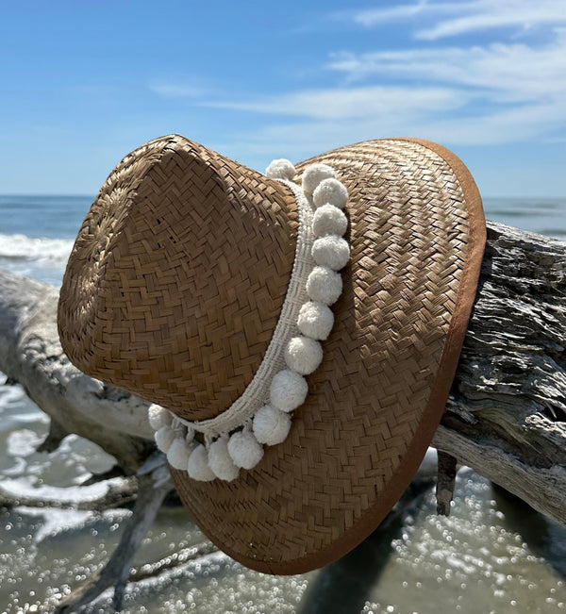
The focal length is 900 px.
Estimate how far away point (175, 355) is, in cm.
57.0
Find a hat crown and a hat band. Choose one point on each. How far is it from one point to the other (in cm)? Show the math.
Hat crown: pixel (180, 276), depth ≈ 56.7 cm
Hat band: pixel (282, 349), depth ≈ 57.8 cm
Difference in the image plane ≈ 8.0 cm
Depth difference = 57.8 − 56.7 = 1.1 cm
Distance = √(difference in the image plane² + depth difference²) = √(8.0² + 1.1²) = 8.1 cm
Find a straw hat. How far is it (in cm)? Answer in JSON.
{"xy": [281, 327], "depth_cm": 57.6}
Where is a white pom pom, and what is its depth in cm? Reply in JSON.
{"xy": [222, 460], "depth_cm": 61.6}
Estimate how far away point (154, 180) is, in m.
0.578
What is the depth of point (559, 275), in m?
0.617
